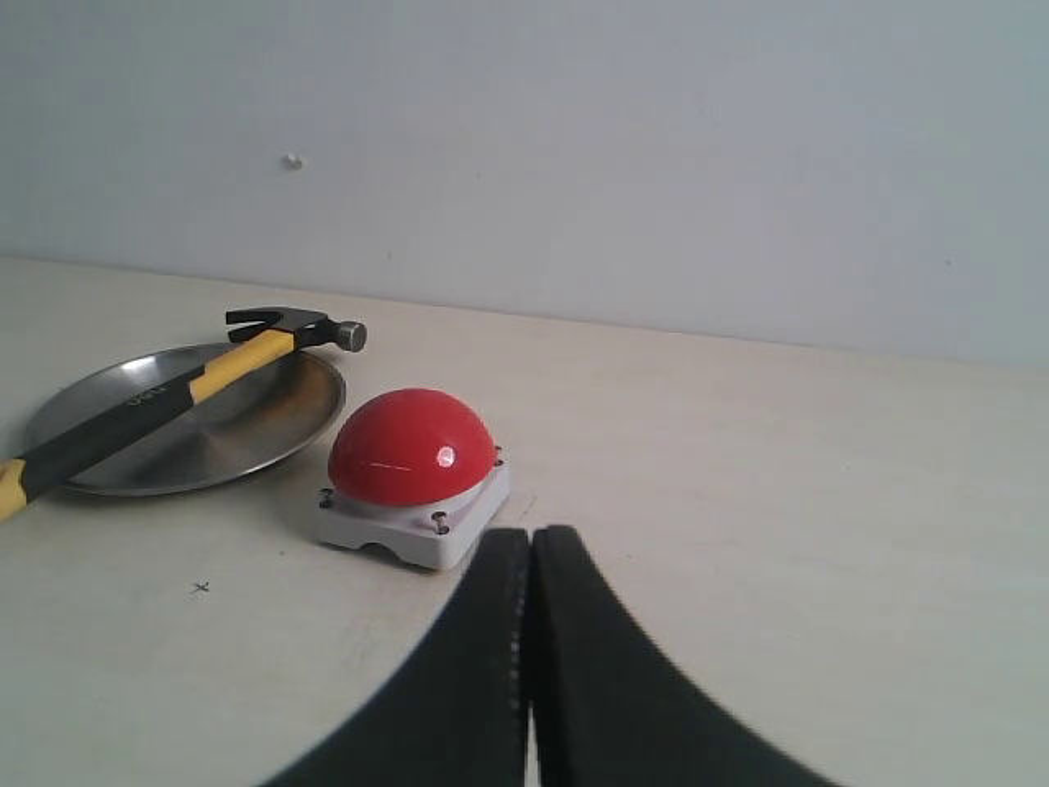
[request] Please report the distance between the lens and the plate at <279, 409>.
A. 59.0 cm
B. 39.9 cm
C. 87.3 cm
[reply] A.
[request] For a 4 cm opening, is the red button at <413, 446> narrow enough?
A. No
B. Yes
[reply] A.
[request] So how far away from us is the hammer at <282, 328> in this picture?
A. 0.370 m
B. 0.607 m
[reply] B.
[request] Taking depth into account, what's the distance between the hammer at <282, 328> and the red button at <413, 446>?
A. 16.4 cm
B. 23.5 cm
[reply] B.
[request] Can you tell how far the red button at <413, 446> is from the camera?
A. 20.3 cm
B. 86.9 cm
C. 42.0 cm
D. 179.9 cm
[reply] C.
